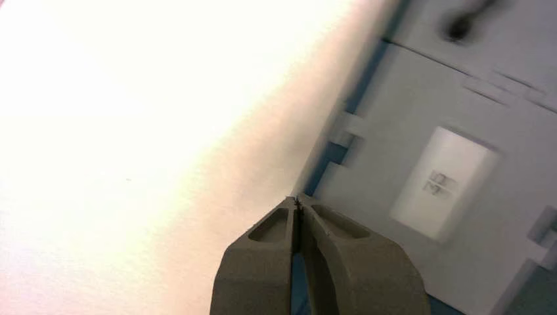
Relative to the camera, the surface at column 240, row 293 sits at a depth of 7 cm.
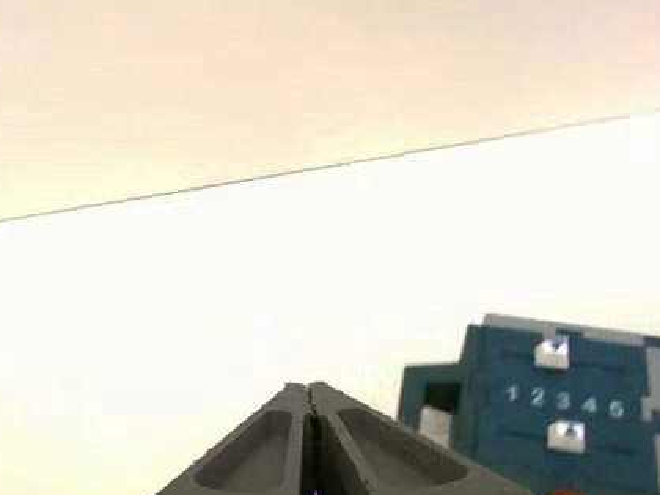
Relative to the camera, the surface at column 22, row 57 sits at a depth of 56 cm.
